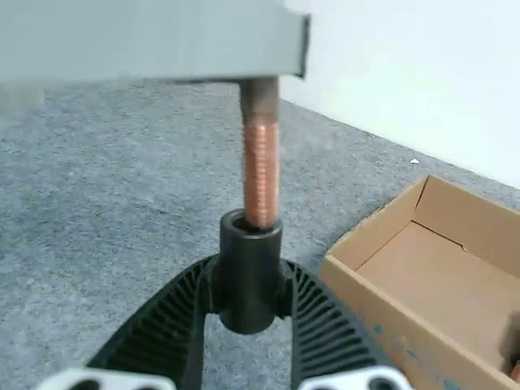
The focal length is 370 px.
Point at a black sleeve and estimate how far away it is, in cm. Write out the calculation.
Position in the image: (248, 269)
Endpoints: (213, 265), (285, 280)
Apparent size = √((285 - 213)² + (280 - 265)²) = 74 px
Real size ≈ 2.3 cm
Depth = focal length × real size / apparent size = 370 × 2.3 / 74 = 11.5 cm
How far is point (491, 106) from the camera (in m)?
0.400
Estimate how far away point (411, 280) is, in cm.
28.6
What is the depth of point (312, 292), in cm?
10.5
